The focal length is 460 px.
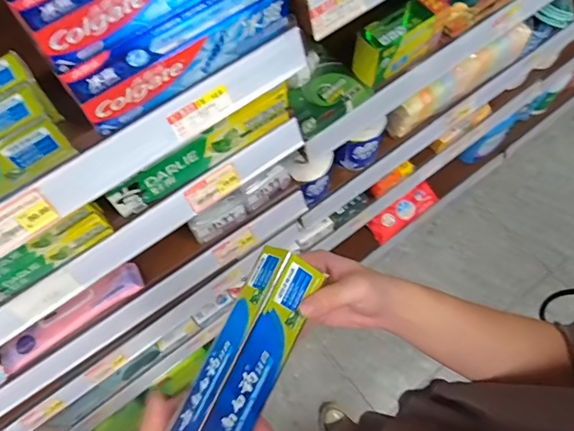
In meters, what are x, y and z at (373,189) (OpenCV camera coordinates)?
(0.229, -0.068, 1.231)

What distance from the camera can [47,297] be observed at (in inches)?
20.53

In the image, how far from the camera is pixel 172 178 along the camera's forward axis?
53.5 cm

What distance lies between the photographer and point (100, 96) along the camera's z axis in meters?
0.373

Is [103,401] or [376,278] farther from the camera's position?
[103,401]

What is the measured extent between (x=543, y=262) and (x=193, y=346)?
1419 mm

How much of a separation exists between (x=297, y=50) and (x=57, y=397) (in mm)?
730

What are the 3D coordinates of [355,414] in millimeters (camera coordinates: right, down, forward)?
(237, 689, 1617)

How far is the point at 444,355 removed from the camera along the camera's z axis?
1.553 ft

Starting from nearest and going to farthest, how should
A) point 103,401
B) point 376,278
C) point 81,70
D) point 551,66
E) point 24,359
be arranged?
1. point 81,70
2. point 376,278
3. point 24,359
4. point 103,401
5. point 551,66

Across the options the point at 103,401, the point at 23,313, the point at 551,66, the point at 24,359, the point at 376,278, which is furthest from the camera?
the point at 551,66

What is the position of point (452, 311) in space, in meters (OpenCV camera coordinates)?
(0.165, 0.095, 0.467)

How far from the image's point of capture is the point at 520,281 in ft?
5.981

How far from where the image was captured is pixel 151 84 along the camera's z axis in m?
0.393

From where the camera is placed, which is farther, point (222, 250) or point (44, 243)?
point (222, 250)

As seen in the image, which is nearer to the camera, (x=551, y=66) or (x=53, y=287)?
(x=53, y=287)

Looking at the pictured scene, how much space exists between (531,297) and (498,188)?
1.471 feet

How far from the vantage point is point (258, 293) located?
39.9 cm

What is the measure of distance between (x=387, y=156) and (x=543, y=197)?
1.191 meters

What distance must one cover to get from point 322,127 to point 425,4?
231mm

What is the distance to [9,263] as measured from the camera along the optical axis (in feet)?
1.534

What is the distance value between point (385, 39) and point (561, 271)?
1.582 metres

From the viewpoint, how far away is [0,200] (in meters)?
0.375
